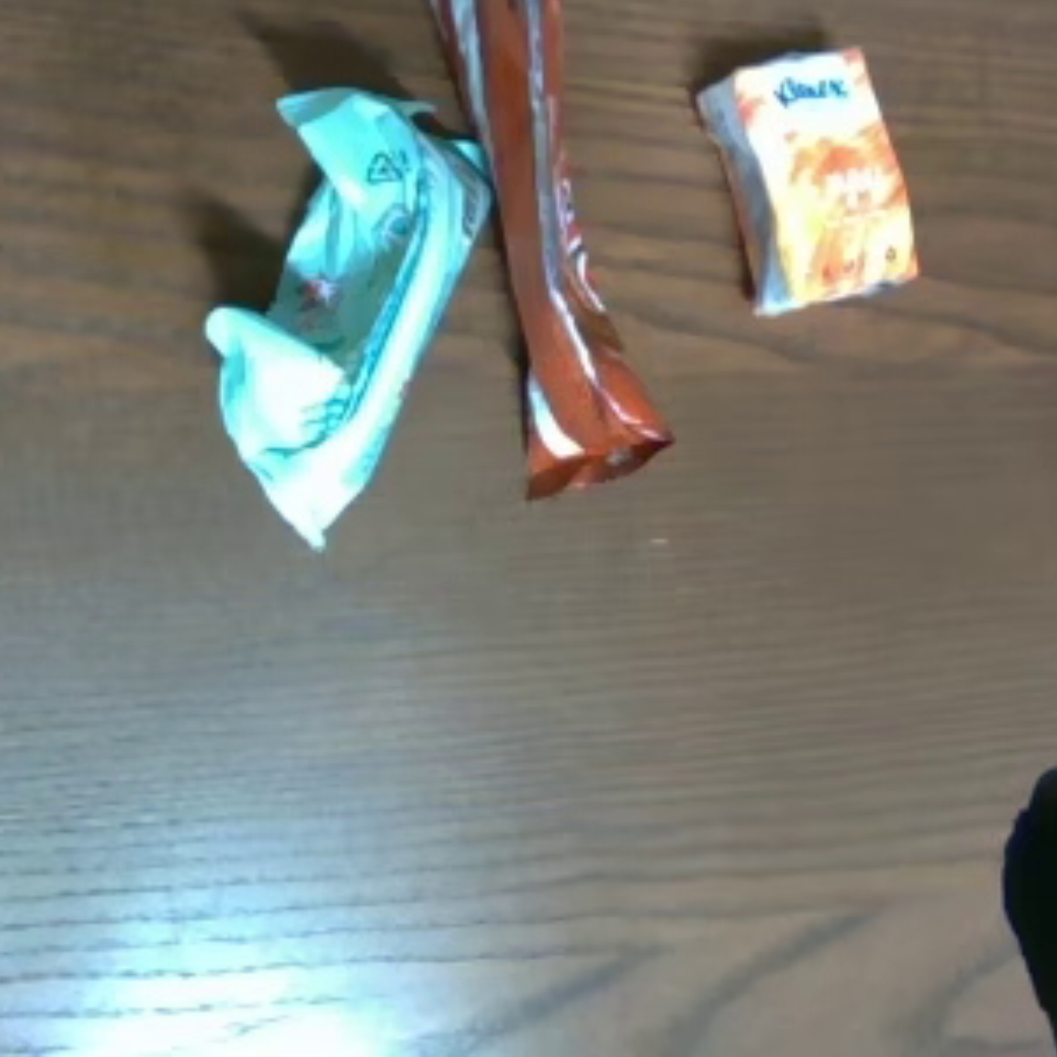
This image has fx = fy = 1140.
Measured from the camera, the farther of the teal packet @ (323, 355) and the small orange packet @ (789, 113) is the small orange packet.
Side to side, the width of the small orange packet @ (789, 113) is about 2.0in.
